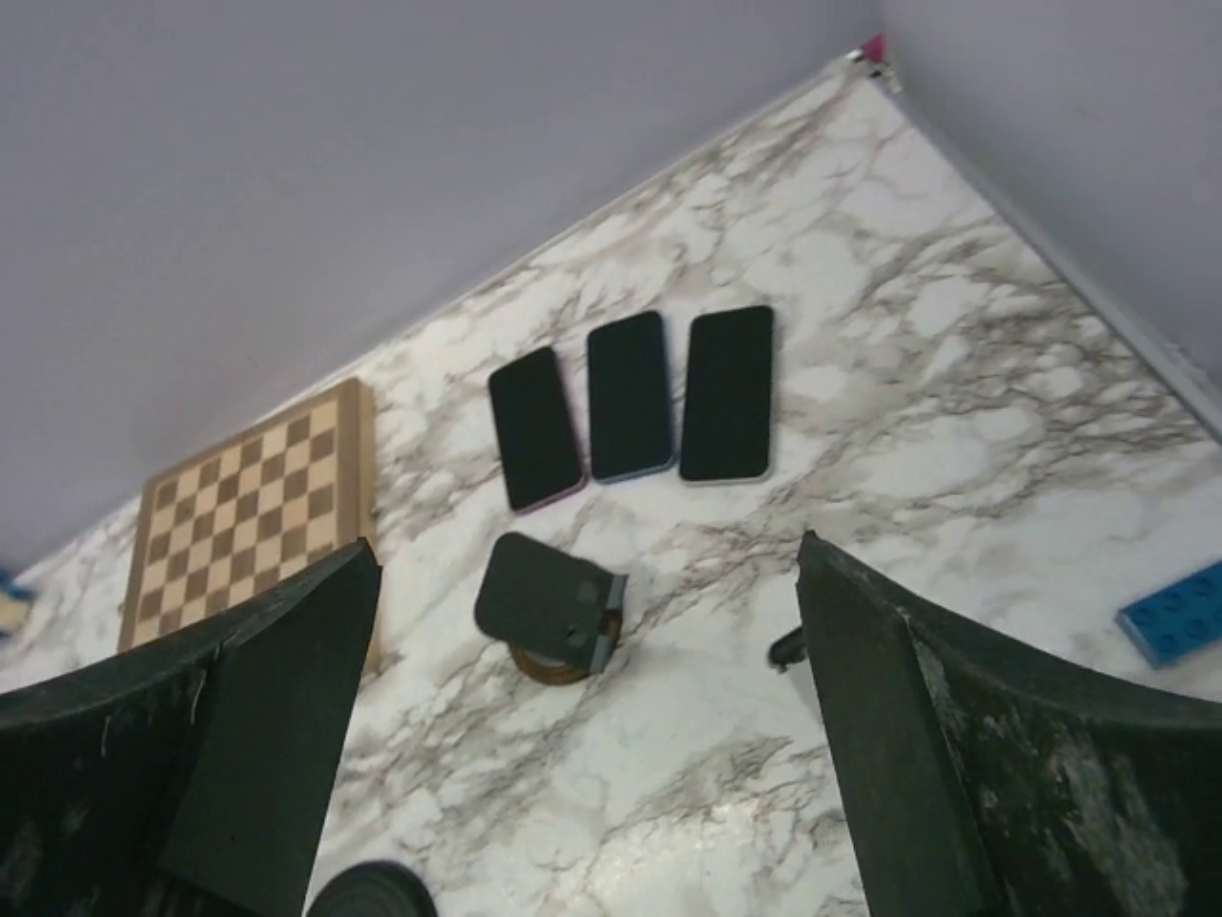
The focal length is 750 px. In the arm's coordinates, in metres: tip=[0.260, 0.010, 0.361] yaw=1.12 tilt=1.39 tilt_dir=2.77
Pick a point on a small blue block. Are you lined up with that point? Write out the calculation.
Small blue block: pixel (1173, 621)
Going straight down, the gripper lands at: (859, 764)
Offset right in the picture ≈ 0.171 m
Offset up in the picture ≈ 0.056 m
Picture right, in the arm's axes = (cos(yaw), sin(yaw)) = (cos(1.12), sin(1.12)) = (0.436, 0.900)
Picture up, in the arm's axes = (-sin(yaw), cos(yaw)) = (-0.900, 0.436)
Move = offset right × picture right + offset up × picture up = 0.171 × (0.436, 0.900) + 0.056 × (-0.900, 0.436) = (0.024, 0.178) m
New position = tip + move = (0.260, 0.010) + (0.024, 0.178) = (0.284, 0.188) m
Length of the move = √(0.024² + 0.178²) = 0.180 m
Lined up (within 0.02 m)? 0.180 ≥ 0.02, so no
